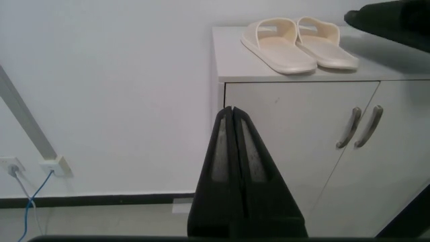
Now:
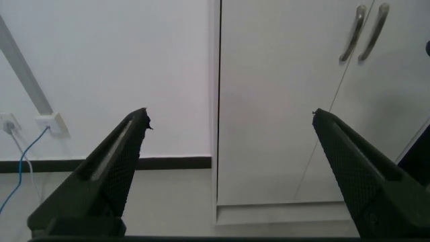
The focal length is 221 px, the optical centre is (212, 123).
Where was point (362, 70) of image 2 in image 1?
[358, 153]
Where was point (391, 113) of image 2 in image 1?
[385, 182]
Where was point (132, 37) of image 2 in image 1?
[135, 93]
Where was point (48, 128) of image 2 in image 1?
[52, 171]
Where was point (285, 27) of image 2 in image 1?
[285, 125]
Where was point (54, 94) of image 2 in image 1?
[58, 141]
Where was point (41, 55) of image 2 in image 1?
[45, 109]
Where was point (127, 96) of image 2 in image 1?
[130, 143]
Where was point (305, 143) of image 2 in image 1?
[302, 205]
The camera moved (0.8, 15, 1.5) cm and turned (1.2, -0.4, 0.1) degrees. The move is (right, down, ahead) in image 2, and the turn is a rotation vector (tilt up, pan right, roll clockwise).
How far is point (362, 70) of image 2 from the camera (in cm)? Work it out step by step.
Match in image 1: (358, 153)
Lens distortion: small
With the camera's turn undone = (358, 153) rotated by (-1.2, 0.4, -0.1) degrees = (361, 158)
Disparity in y = 158 - 70 = 88 px
Pixels from centre = 158 - 123 = 35 px
Depth = (focal length * move down - pixels from centre * move ahead) / disparity = (221 * 15 - 35 * 1.5) / 88 = (3315 - 52.5) / 88 = 3262.5 / 88 = 37.1 cm
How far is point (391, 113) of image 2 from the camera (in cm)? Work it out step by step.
Match in image 1: (385, 182)
Lens distortion: small
With the camera's turn undone = (385, 182) rotated by (-1.2, 0.4, -0.1) degrees = (389, 187)
Disparity in y = 187 - 113 = 74 px
Pixels from centre = 187 - 123 = 64 px
Depth = (focal length * move down - pixels from centre * move ahead) / disparity = (221 * 15 - 64 * 1.5) / 74 = (3315 - 96) / 74 = 3219 / 74 = 43.5 cm
